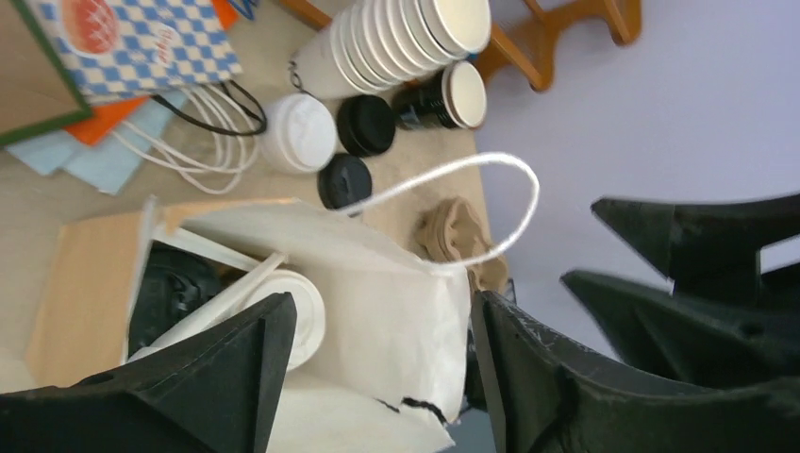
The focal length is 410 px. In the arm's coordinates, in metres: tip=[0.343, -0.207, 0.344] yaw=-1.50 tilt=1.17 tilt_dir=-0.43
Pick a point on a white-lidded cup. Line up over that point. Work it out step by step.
White-lidded cup: at (298, 145)
Where the gripper would land: (171, 286)
Offset right in the image ≈ 0.147 m
Offset up in the image ≈ 0.154 m
Image right, in the arm's axes = (cos(yaw), sin(yaw)) = (cos(-1.50), sin(-1.50)) = (0.071, -0.997)
Image up, in the arm's axes = (-sin(yaw), cos(yaw)) = (0.997, 0.071)
Move = offset right × image right + offset up × image up = 0.147 × (0.071, -0.997) + 0.154 × (0.997, 0.071) = (0.164, -0.136) m
Goal = tip + move = (0.343, -0.207) + (0.164, -0.136) = (0.507, -0.343) m
Distance to move = √(0.164² + (-0.136)²) = 0.213 m
Lined up before the move (within 0.02 m)? 0.213 ≥ 0.02, so no
